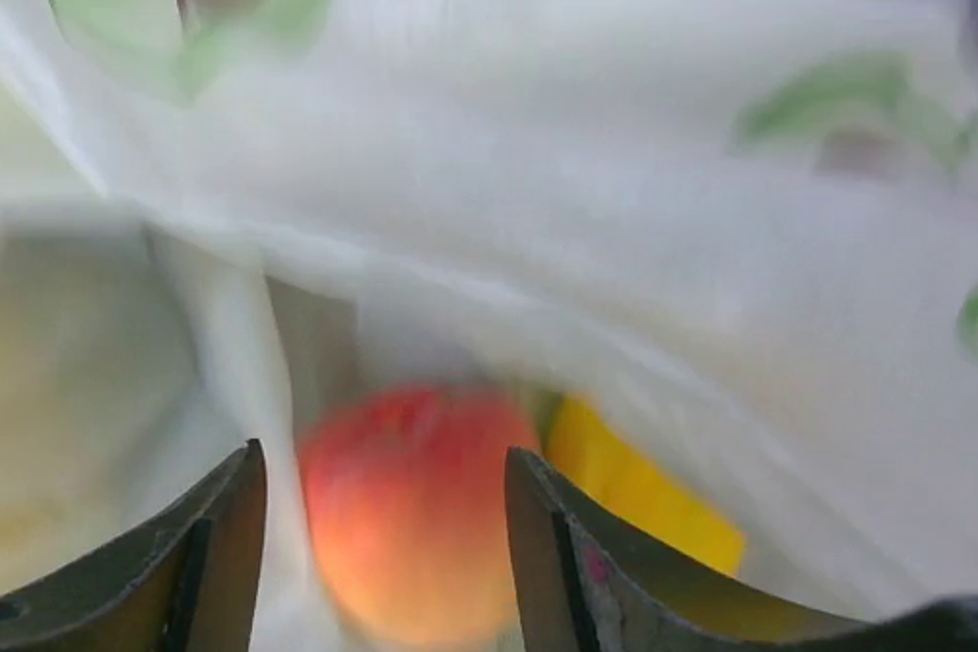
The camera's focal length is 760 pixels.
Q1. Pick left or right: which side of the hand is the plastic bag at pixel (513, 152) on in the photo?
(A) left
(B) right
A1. B

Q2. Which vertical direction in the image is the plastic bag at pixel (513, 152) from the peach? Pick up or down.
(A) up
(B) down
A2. A

